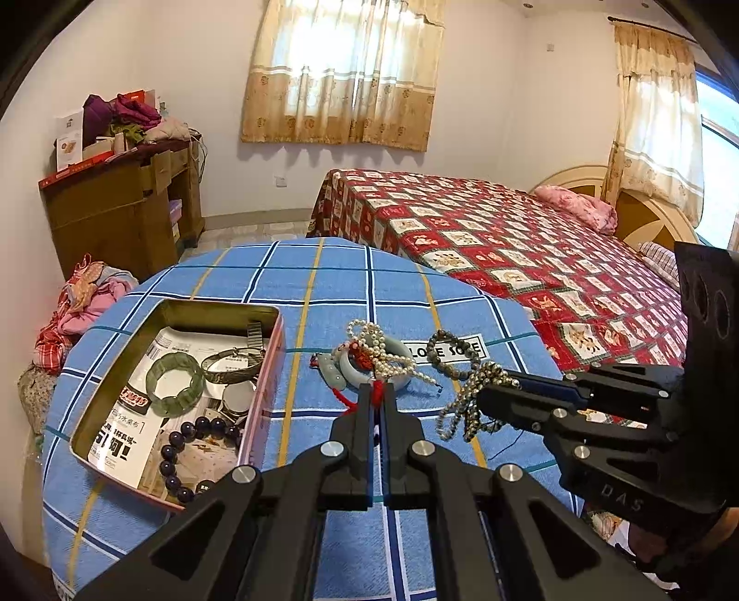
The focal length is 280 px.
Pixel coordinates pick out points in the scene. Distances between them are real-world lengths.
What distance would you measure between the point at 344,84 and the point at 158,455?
2.300 metres

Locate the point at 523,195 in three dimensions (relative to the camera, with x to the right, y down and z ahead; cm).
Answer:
(105.2, -85.8, 164.9)

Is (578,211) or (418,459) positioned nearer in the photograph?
(418,459)

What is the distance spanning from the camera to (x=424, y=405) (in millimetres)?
246

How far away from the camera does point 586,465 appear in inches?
2.80

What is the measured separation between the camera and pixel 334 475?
0.071 m

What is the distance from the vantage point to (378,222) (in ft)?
2.520

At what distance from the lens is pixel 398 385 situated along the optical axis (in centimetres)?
25.1

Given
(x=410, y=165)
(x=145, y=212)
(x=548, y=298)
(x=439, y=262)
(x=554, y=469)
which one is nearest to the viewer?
(x=554, y=469)

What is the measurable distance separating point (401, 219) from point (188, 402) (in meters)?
0.635

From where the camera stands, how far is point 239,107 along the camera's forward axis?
4.773 feet

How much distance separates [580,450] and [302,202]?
2391 millimetres

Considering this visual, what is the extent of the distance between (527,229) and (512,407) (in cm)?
95.1

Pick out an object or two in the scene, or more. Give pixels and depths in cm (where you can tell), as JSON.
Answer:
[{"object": "red patterned cover", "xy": [530, 249], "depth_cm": 66.4}, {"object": "silver bangle", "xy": [233, 364]}, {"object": "wooden desk", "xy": [120, 213]}, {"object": "blue checked tablecloth", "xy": [323, 287], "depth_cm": 36.6}, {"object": "grey bead bracelet", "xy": [450, 353]}, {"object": "open tin", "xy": [270, 364], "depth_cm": 21.7}]

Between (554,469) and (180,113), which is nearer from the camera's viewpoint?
(554,469)

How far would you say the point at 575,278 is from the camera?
591 mm

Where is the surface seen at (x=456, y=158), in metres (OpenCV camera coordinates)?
(0.771, -1.475, 2.237)

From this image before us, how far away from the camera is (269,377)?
21.2 centimetres
